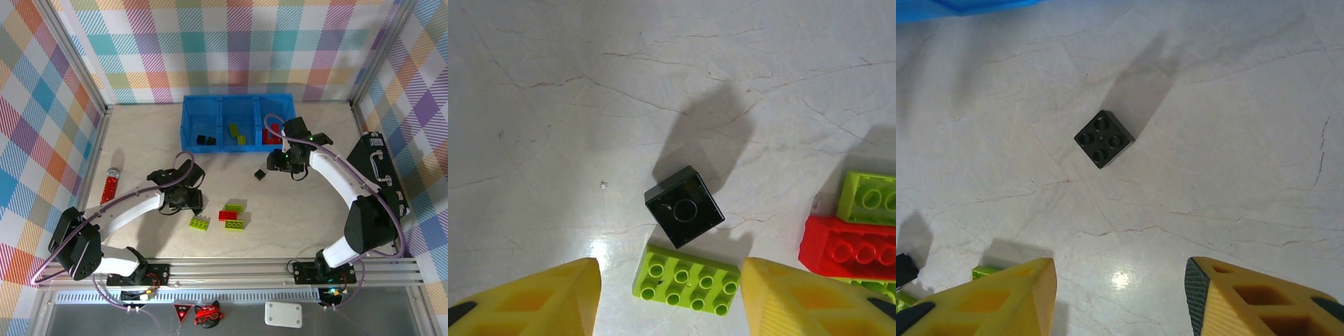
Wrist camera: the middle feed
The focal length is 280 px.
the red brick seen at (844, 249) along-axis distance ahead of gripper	59 mm
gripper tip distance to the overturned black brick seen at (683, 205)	55 mm
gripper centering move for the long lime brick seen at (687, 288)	Right: 11 mm and down: 68 mm
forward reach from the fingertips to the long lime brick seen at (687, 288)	51 mm
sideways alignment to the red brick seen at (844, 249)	Right: 106 mm
